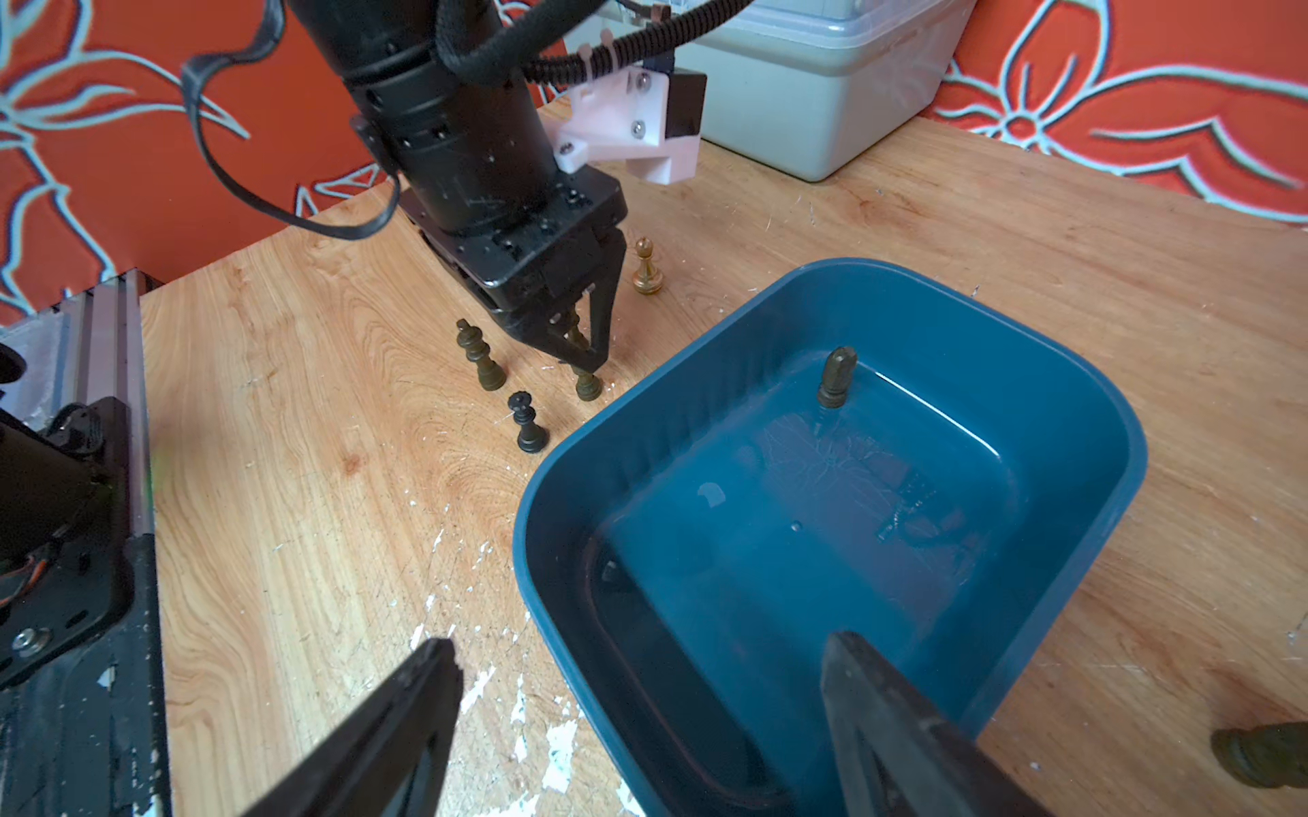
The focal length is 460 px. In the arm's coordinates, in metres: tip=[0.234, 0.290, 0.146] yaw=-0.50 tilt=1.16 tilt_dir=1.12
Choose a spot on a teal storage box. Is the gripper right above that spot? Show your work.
Teal storage box: at (814, 538)
Where the gripper would land: (676, 735)
Error right in the picture ≈ 0.075 m
Error up in the picture ≈ 0.079 m
Picture right, in the arm's axes = (cos(yaw), sin(yaw)) = (cos(-0.50), sin(-0.50)) = (0.878, -0.479)
Picture up, in the arm's axes = (-sin(yaw), cos(yaw)) = (0.479, 0.878)
Move = error right · picture right + error up · picture up = 0.075 · (0.878, -0.479) + 0.079 · (0.479, 0.878) = (0.104, 0.033) m
Target = tip + move = (0.234, 0.290) + (0.104, 0.033) = (0.338, 0.323) m
Length of the move = √(0.104² + 0.033²) = 0.109 m
Lined up (within 0.02 m)? 0.109 ≥ 0.02, so no
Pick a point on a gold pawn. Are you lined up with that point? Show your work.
Gold pawn: at (646, 266)
Where the gripper would land: (676, 735)
Error right in the picture ≈ -0.010 m
Error up in the picture ≈ 0.287 m
Picture right, in the arm's axes = (cos(yaw), sin(yaw)) = (cos(-0.50), sin(-0.50)) = (0.878, -0.479)
Picture up, in the arm's axes = (-sin(yaw), cos(yaw)) = (0.479, 0.878)
Move = error right · picture right + error up · picture up = -0.010 · (0.878, -0.479) + 0.287 · (0.479, 0.878) = (0.129, 0.257) m
Target = tip + move = (0.234, 0.290) + (0.129, 0.257) = (0.363, 0.547) m
Length of the move = √(0.129² + 0.257²) = 0.288 m
Lined up (within 0.02 m)? 0.288 ≥ 0.02, so no
